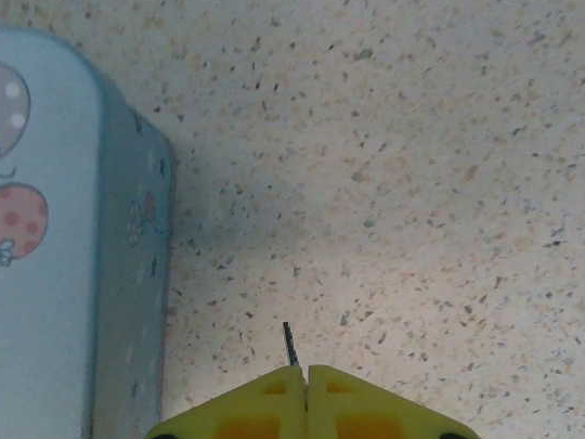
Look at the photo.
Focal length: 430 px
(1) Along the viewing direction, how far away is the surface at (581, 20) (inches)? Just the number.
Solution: 6.3
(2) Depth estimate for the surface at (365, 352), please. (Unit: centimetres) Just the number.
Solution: 15.6
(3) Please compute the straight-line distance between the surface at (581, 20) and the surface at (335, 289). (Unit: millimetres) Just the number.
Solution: 139
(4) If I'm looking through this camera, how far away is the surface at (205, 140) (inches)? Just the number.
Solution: 5.9
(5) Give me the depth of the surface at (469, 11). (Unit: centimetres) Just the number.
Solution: 15.7
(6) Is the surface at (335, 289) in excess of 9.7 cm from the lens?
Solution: yes
